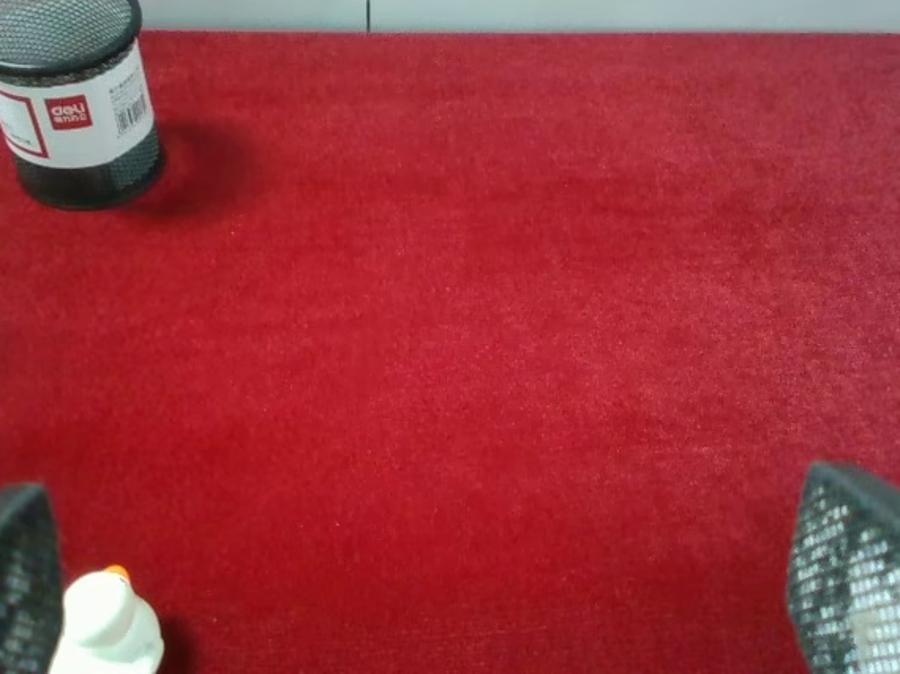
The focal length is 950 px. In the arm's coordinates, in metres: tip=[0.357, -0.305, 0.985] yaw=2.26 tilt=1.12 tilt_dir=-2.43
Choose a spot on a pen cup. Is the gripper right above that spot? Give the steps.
Pen cup: at (60, 92)
Spot straight below the gripper: below the picture
Gap right in the picture ≈ -0.178 m
Gap up in the picture ≈ 0.346 m
Picture right, in the arm's axes = (cos(yaw), sin(yaw)) = (cos(2.26), sin(2.26)) = (-0.636, 0.772)
Picture up, in the arm's axes = (-sin(yaw), cos(yaw)) = (-0.772, -0.636)
Move = gap right × picture right + gap up × picture up = -0.178 × (-0.636, 0.772) + 0.346 × (-0.772, -0.636) = (-0.154, -0.357) m
Target = tip + move = (0.357, -0.305) + (-0.154, -0.357) = (0.203, -0.662) m
Distance to move = √((-0.154)² + (-0.357)²) = 0.389 m
Lined up (within 0.02 m)? 0.389 ≥ 0.02, so no
